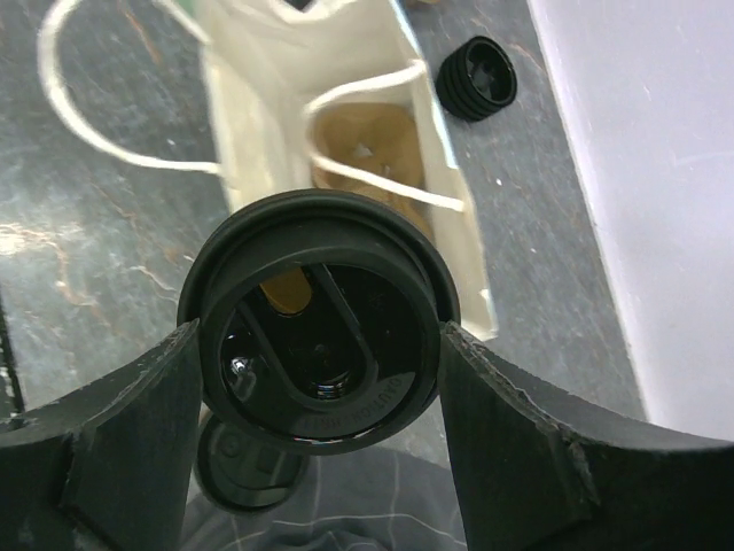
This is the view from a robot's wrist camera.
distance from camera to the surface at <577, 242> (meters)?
0.700 meters
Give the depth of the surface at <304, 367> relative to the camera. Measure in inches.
5.8 inches
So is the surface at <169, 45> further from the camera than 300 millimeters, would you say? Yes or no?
Yes
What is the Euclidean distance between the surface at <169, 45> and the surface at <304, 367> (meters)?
0.441 meters
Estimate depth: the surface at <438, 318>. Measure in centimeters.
15.4 centimeters
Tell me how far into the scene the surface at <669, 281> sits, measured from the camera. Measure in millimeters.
681 millimeters
